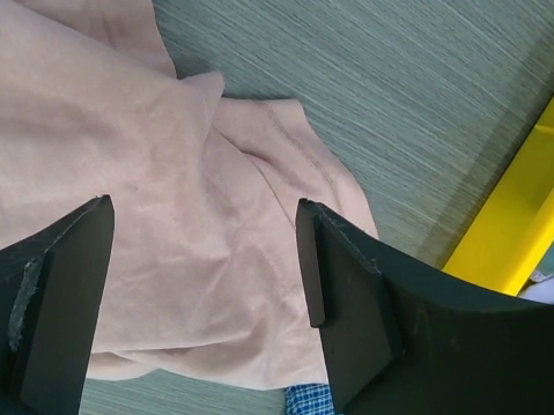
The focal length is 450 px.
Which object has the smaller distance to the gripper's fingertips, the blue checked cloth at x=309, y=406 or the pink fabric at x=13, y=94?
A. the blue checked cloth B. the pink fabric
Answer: B
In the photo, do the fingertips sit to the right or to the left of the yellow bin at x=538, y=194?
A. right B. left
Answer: B
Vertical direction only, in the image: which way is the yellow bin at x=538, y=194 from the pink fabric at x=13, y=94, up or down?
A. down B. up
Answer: A
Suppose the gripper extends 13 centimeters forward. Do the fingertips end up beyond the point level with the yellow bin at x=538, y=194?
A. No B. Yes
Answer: B
